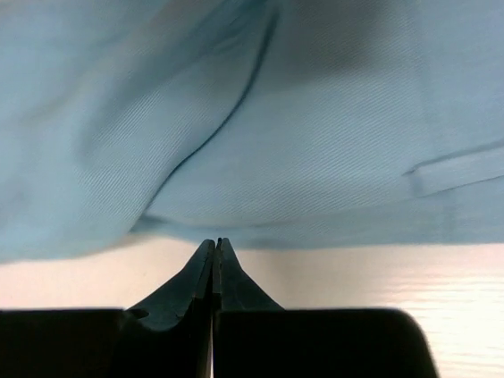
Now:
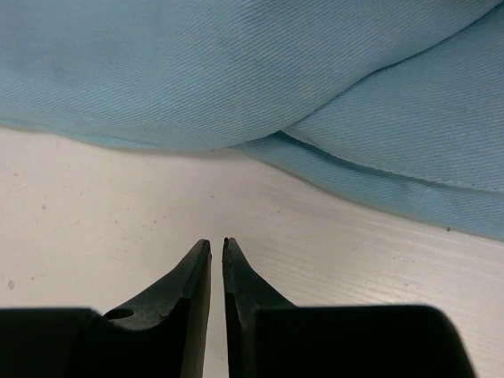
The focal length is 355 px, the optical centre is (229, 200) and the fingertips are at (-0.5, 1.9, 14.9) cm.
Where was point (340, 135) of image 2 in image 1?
[177, 209]
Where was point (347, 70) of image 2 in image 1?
[155, 169]
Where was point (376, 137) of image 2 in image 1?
[199, 203]
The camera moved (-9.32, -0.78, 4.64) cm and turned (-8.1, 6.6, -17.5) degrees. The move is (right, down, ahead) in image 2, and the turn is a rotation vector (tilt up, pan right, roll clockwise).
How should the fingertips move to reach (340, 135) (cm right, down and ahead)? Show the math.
Same point in image 1: (177, 209)
Lens distortion: small
With the camera's turn undone = (177, 209) rotated by (8.1, -6.6, 17.5) degrees = (142, 136)
Shift in x = 142 - 340 = -198 px
Pixels from centre = 142 - 229 = -87 px
Depth = (focal length · move right - pixels from centre · move ahead) / shift = (355 · (-9.32) - (-87) · 4.64) / (-198) = (-3308.6 - (-403.68)) / (-198) = -2904.92 / (-198) = 14.7 cm
Right of the camera = (x - centre x) · depth / focal length = (340 - 229) · 14.7 / 355 = 4.6 cm
Down from the camera = (y - centre y) · depth / focal length = (135 - 200) · 14.7 / 355 = -2.7 cm
Offset = (right, down, depth) - fingertips = (4.6, -2.7, 14.7) - (-0.5, 1.9, 14.9) = (5.1, -4.6, -0.2) cm
If I closed now, would that point be between the fingertips? no
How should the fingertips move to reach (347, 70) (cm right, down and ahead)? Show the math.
Same point in image 1: (155, 169)
Lens distortion: small
With the camera's turn undone = (155, 169) rotated by (8.1, -6.6, 17.5) degrees = (131, 88)
Shift in x = 131 - 347 = -216 px
Pixels from centre = 131 - 229 = -98 px
Depth = (focal length · move right - pixels from centre · move ahead) / shift = (355 · (-9.32) - (-98) · 4.64) / (-216) = (-3308.6 - (-454.72)) / (-216) = -2853.88 / (-216) = 13.2 cm
Right of the camera = (x - centre x) · depth / focal length = (347 - 229) · 13.2 / 355 = 4.4 cm
Down from the camera = (y - centre y) · depth / focal length = (70 - 200) · 13.2 / 355 = -4.8 cm
Offset = (right, down, depth) - fingertips = (4.4, -4.8, 13.2) - (-0.5, 1.9, 14.9) = (4.9, -6.7, -1.7) cm
If I closed now, would that point be between the fingertips? no
